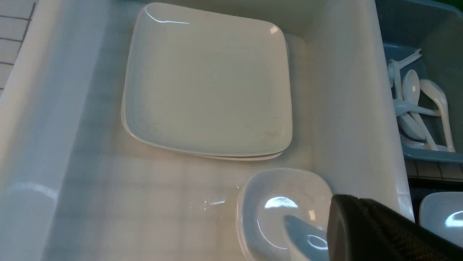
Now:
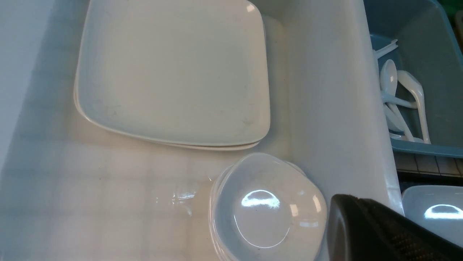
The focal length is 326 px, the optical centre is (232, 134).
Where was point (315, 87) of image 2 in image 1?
[333, 101]
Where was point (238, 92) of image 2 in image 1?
[262, 107]
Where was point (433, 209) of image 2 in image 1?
[454, 216]
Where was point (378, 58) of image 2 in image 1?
[400, 69]
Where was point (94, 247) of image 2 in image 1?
[139, 245]
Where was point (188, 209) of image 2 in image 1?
[218, 214]
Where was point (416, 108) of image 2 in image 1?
[439, 116]
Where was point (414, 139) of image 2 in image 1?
[437, 147]
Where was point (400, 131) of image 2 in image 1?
[421, 139]
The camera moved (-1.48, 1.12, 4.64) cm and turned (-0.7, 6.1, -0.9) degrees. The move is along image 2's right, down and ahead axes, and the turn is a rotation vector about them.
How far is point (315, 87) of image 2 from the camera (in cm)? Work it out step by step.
Match in image 1: (333, 101)
Lens distortion: small
Corrected for the turn = (333, 101) rotated by (0.7, -6.1, 0.9) degrees = (297, 99)
Disparity in x = 297 - 315 = -18 px
Pixels from centre = 297 - 232 = 65 px
Depth = (focal length * move right - pixels from centre * move ahead) / disparity = (326 * (-1.48) - 65 * 4.64) / (-18) = (-482.48 - 301.6) / (-18) = -784.08 / (-18) = 43.6 cm
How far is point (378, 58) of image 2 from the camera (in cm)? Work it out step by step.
Match in image 1: (400, 69)
Lens distortion: small
Corrected for the turn = (400, 69) rotated by (0.7, -6.1, 0.9) degrees = (360, 70)
Disparity in x = 360 - 378 = -18 px
Pixels from centre = 360 - 232 = 128 px
Depth = (focal length * move right - pixels from centre * move ahead) / disparity = (326 * (-1.48) - 128 * 4.64) / (-18) = (-482.48 - 593.92) / (-18) = -1076.4 / (-18) = 59.8 cm
